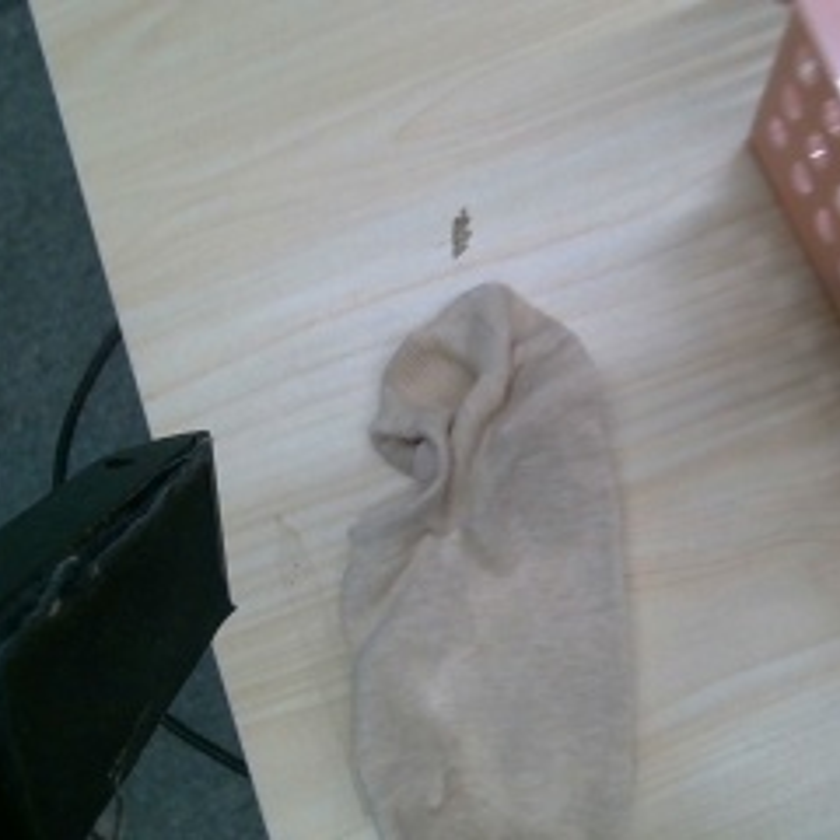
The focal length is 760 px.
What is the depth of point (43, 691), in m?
0.06
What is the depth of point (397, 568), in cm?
22.1
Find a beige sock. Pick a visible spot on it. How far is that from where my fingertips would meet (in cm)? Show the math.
Where the fingertips would meet: pixel (589, 470), depth ≈ 11.4 cm
Beige sock: pixel (484, 603), depth ≈ 21.7 cm
Forward = object depth − fingertip depth = 21.7 − 11.4 = 10.3 cm
Right of the fingertips ≈ -2.1 cm
Down from the fingertips ≈ 4.5 cm
Straight-line distance = √(forward² + right² + down²) = √(10.3² + (-2.1)² + 4.5²) = 11.4 cm
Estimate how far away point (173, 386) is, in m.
0.23
